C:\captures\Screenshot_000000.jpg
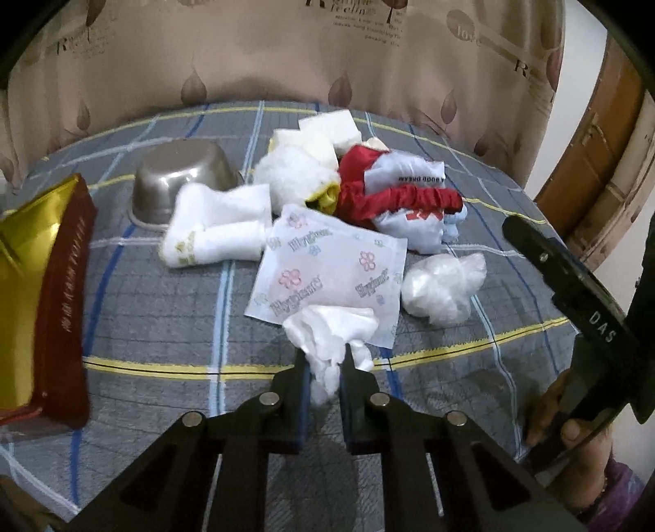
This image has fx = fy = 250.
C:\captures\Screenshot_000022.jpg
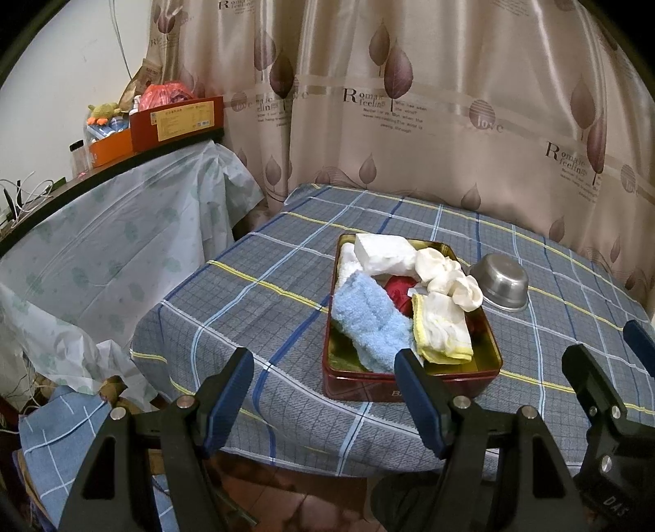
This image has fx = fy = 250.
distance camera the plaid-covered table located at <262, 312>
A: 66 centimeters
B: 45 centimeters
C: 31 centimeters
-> C
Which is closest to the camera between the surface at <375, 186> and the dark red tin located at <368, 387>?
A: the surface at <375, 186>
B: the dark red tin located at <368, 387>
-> B
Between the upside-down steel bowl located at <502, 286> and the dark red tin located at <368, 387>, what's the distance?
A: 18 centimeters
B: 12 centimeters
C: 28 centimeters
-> C
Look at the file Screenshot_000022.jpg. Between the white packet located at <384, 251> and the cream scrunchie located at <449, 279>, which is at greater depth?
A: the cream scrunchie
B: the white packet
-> B
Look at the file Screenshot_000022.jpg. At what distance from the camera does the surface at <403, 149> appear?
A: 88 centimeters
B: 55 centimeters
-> B
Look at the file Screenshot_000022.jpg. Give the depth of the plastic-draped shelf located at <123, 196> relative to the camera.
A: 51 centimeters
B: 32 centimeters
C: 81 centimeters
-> A
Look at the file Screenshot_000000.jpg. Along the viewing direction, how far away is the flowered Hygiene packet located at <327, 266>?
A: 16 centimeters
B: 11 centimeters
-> A
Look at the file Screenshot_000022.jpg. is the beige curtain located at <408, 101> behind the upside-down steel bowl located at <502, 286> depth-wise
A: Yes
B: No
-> A
